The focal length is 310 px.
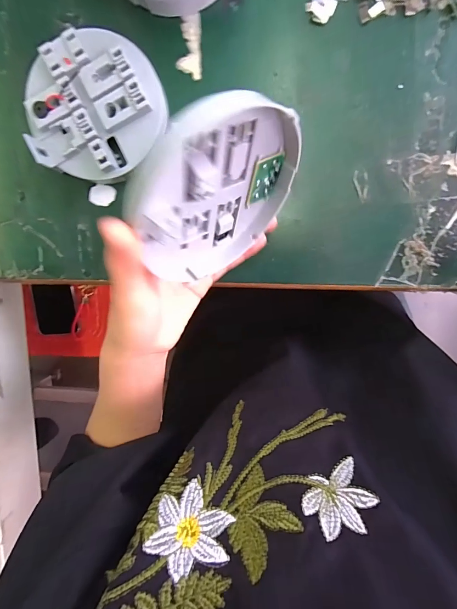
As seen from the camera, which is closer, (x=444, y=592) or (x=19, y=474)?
(x=444, y=592)

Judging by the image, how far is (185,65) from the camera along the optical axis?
23.9 centimetres

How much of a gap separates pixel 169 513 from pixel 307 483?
81 mm

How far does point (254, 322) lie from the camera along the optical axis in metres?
0.382

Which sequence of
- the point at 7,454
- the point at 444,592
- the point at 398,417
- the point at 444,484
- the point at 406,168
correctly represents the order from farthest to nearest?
the point at 7,454 > the point at 406,168 > the point at 398,417 > the point at 444,484 > the point at 444,592

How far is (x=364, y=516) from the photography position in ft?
0.554

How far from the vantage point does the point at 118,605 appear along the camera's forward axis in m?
0.150

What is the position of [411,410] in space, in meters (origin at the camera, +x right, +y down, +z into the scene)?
(0.128, 0.074, 0.218)

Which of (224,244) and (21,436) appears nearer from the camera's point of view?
(224,244)

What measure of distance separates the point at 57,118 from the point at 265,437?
0.275 metres

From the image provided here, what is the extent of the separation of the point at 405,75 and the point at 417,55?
0.051ft

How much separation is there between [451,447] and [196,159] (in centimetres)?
22.1

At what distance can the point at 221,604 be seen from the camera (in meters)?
0.150

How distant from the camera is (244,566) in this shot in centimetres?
15.8

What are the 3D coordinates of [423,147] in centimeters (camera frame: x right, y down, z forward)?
(14.9, -12.0, 23.5)

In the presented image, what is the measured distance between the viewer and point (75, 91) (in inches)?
9.01

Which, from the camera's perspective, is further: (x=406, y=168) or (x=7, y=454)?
(x=7, y=454)

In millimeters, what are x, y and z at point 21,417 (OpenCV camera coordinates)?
(-224, 122, 343)

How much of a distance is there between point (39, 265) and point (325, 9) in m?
0.308

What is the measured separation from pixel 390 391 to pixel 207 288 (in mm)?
164

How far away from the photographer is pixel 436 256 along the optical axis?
0.247 m

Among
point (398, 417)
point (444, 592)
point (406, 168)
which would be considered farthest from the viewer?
point (406, 168)

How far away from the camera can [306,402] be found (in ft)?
0.759
